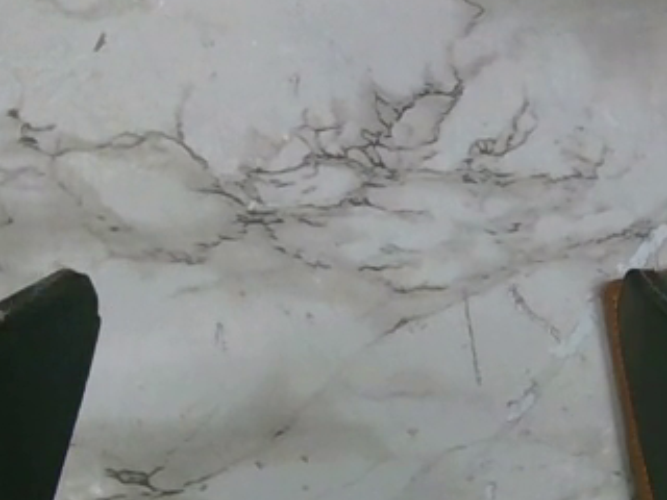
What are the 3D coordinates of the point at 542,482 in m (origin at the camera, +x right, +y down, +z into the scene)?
(0.071, 0.078, 0.307)

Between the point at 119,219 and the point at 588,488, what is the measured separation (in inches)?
7.11

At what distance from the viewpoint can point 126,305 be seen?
0.30 metres

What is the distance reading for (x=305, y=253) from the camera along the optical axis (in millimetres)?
302

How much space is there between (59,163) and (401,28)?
121 millimetres

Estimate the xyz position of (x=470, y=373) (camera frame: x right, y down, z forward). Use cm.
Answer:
(4.6, 4.1, 30.5)

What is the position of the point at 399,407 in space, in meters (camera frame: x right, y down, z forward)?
(0.022, 0.052, 0.304)

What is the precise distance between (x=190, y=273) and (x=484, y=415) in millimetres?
108

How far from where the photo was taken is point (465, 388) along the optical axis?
30.5cm

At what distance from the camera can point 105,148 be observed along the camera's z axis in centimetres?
29.8

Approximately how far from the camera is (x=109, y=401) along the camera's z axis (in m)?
0.30

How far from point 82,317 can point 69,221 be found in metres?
0.16

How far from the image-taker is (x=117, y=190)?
11.75 inches

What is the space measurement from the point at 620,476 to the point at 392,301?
3.88 inches

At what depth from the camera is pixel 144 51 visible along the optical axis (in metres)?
0.30

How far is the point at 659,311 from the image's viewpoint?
12.8 centimetres

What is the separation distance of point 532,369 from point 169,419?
12.1 centimetres

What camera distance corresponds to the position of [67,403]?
143mm
